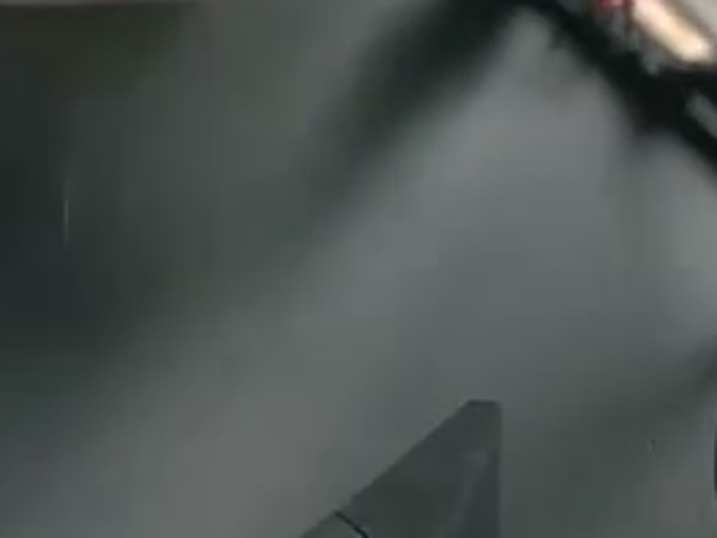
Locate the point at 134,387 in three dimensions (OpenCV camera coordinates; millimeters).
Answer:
(-68, 37, 293)

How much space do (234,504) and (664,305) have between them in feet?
0.946

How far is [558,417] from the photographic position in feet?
1.261

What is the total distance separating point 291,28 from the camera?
436 millimetres

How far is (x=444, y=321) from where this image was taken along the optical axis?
380 millimetres

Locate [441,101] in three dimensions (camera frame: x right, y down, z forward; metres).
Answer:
(0.045, -0.089, 0.470)

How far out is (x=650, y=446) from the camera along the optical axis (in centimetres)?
40.5

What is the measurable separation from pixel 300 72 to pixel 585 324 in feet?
0.600

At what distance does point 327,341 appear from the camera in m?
0.342

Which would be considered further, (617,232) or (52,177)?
(617,232)

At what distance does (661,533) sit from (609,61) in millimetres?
355

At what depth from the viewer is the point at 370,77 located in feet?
1.466

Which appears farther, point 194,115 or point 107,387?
point 194,115

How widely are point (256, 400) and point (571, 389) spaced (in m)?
0.158

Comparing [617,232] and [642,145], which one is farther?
[642,145]

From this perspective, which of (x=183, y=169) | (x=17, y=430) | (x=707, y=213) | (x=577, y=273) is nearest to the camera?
(x=17, y=430)

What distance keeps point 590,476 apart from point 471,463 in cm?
31.2

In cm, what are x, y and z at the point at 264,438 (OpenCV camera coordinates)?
(-3.0, 5.7, 30.5)

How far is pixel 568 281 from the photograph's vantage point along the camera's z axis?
443 millimetres

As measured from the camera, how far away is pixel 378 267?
377 millimetres

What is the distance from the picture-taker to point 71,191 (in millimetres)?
323

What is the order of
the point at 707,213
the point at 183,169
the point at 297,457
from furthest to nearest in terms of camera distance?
1. the point at 707,213
2. the point at 183,169
3. the point at 297,457

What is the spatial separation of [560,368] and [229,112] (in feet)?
0.606
